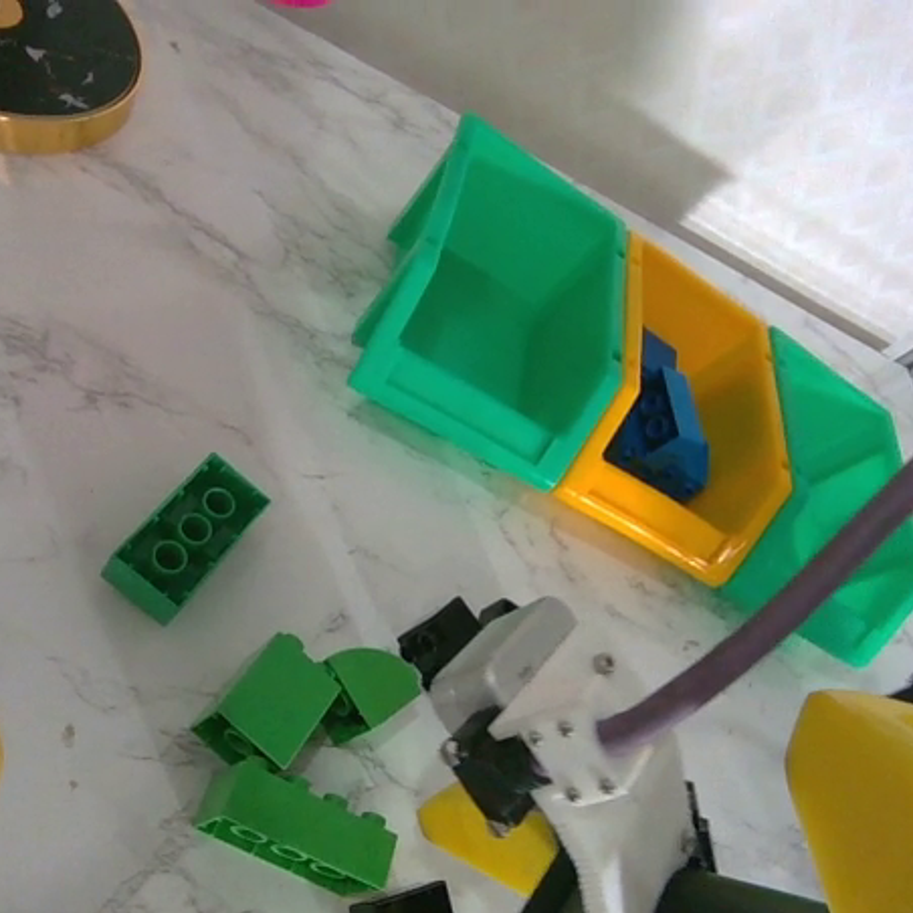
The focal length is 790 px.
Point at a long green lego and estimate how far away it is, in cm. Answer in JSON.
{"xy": [269, 817], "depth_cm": 25.9}
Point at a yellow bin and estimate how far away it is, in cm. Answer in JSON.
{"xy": [707, 534], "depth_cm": 43.0}
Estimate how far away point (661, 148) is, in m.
0.65
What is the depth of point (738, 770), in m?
0.42
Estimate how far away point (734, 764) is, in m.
0.42
